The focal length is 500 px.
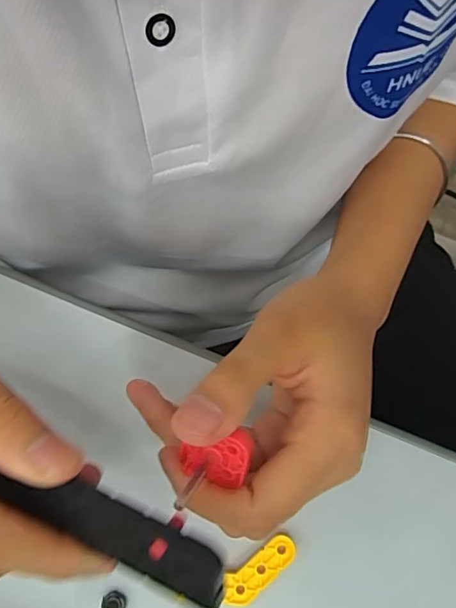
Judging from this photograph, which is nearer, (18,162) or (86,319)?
(18,162)

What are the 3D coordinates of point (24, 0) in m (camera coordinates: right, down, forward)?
(-0.061, -0.091, 0.147)

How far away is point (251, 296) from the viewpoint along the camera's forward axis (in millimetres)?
362

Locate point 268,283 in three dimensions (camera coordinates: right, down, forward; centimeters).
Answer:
(2.9, -1.5, 35.8)

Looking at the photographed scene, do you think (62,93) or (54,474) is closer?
(54,474)

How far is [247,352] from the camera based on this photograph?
0.594ft

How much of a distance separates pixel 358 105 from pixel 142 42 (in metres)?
0.097

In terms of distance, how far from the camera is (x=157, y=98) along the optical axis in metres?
0.195

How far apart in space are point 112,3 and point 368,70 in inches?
4.07

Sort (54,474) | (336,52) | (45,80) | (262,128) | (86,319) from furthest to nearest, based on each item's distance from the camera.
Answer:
(86,319) > (262,128) > (336,52) > (45,80) > (54,474)

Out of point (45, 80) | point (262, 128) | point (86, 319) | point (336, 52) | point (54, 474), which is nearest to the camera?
point (54, 474)

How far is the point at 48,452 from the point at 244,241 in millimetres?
177

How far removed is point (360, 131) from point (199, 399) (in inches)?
5.83

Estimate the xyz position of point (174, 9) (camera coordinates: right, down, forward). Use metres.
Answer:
(-0.019, -0.103, 0.174)

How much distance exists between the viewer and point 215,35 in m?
0.184

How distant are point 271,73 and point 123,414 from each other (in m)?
0.175

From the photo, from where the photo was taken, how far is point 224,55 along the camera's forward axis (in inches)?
7.48

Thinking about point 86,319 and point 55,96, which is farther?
point 86,319

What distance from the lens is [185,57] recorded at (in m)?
0.188

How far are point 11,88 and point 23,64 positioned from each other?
0.011 m

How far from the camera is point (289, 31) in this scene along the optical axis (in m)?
0.187

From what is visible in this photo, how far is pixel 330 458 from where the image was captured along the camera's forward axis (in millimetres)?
180

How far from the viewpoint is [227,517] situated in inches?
6.76
